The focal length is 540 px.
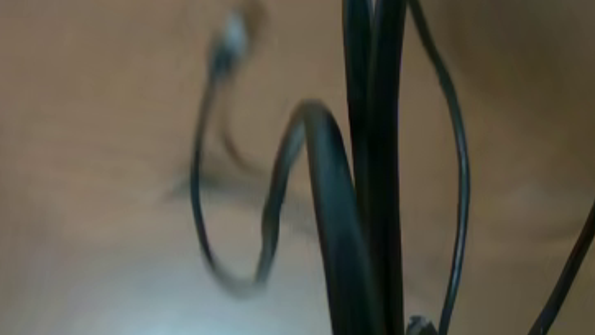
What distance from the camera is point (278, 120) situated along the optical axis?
352 mm

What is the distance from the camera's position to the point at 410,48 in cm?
34.9

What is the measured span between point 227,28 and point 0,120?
15.0 centimetres

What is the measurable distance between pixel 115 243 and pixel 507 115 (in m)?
0.266

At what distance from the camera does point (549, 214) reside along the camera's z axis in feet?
1.116

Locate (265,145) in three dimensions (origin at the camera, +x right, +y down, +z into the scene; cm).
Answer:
(-1.9, -1.4, 35.2)

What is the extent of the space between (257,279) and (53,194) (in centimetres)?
13.6

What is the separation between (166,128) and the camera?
13.98 inches

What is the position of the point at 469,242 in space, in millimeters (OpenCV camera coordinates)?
(114, 50, 342)

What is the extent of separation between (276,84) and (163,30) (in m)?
0.079

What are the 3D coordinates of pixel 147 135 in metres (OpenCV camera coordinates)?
(-0.093, -0.020, 0.355)

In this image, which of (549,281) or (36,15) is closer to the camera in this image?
(549,281)

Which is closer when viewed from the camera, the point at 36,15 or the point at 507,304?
the point at 507,304

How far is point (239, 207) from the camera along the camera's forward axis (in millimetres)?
350

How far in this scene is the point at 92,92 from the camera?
0.358m

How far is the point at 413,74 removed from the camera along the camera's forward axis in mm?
349

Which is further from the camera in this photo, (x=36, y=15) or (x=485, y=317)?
(x=36, y=15)

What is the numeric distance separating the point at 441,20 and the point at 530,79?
0.239ft

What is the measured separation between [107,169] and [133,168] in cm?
1.6

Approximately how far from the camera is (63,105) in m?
0.359

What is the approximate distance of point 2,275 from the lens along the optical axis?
0.354 meters
